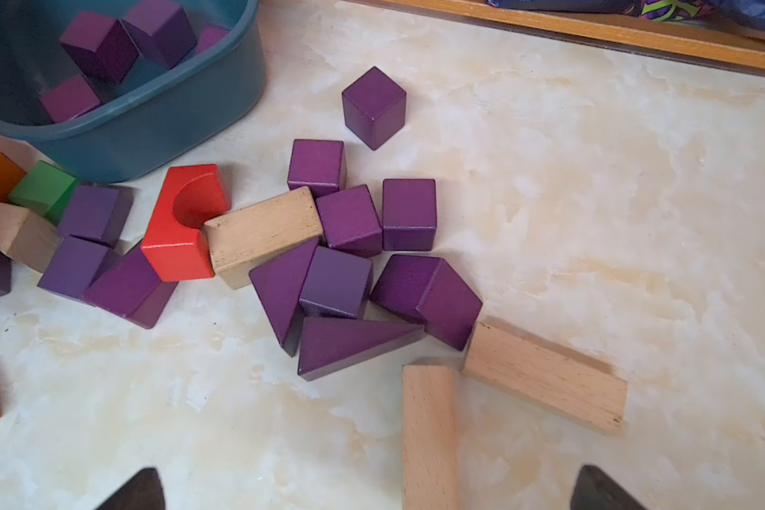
> In a Ken Burns effect going from the tan wooden block near (x=513, y=361) to the green block near (x=48, y=185), does the view drift right or left?
Left.
> Listing them left to right as the camera sees them, which should I name first, the red arch block near (x=195, y=198) or the tan wooden block near (x=513, y=361)?
The red arch block.
> To swap the places of the red arch block near (x=195, y=198) and the green block near (x=48, y=185), which way in the image must the red arch block near (x=195, y=198) move, left or right?
Left.
> Suppose the image is mirrored top-to-bottom; is the tan wooden block near (x=513, y=361) then positioned lower in it than the red arch block near (x=195, y=198)?
No.
